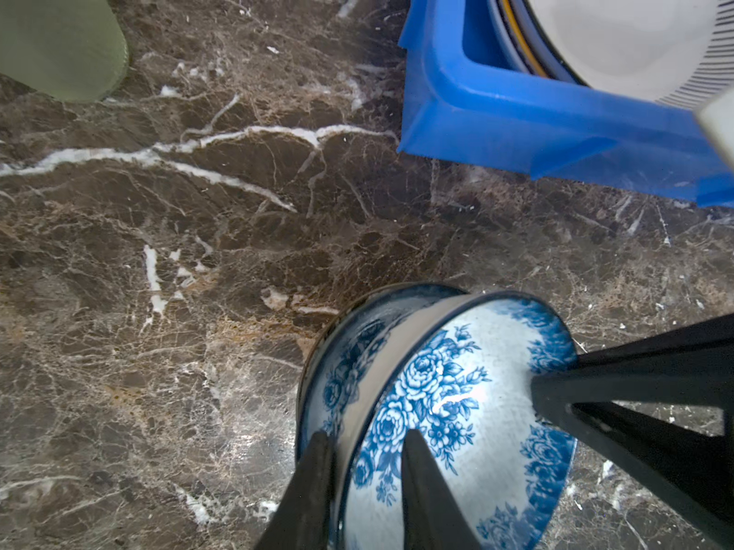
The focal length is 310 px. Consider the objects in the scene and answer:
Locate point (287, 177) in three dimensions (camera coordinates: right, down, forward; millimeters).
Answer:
(-52, -60, 202)

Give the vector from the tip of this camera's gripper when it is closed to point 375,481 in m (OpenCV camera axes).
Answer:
(0.005, 0.027, 0.031)

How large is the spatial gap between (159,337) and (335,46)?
210mm

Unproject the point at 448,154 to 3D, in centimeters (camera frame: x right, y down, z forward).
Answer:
(5.4, -7.4, 20.4)

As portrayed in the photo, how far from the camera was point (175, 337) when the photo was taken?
7.45 inches

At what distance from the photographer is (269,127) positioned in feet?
0.657

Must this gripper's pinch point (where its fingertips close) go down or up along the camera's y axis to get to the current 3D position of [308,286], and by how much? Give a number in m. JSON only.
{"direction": "up", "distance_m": 0.044}

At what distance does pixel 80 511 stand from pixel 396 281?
0.229 metres

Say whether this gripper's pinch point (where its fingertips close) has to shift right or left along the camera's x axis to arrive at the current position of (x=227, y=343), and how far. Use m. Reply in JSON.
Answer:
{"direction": "left", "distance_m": 0.087}

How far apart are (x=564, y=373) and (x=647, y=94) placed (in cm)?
19.7

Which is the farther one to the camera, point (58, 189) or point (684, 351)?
point (58, 189)

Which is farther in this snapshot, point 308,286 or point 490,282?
point 490,282

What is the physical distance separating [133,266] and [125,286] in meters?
0.012

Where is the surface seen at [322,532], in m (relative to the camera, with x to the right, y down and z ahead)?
(-0.009, 0.050, 0.064)

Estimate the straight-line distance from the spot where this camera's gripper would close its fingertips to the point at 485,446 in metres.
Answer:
0.090

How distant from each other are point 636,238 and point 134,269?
366mm

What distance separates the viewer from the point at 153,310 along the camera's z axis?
0.614 ft

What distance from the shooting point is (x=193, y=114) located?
0.192 meters

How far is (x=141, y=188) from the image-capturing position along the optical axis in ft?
0.612

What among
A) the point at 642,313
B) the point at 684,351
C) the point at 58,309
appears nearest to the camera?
the point at 684,351

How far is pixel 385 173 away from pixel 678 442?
19.2 cm

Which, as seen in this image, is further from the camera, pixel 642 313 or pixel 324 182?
pixel 642 313

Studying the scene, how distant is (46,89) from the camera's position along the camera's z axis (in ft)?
0.533

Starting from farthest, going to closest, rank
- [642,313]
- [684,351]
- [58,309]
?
[642,313] > [58,309] > [684,351]

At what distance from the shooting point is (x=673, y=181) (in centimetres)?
21.8

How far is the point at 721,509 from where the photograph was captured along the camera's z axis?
10.1cm

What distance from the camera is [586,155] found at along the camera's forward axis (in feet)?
0.566
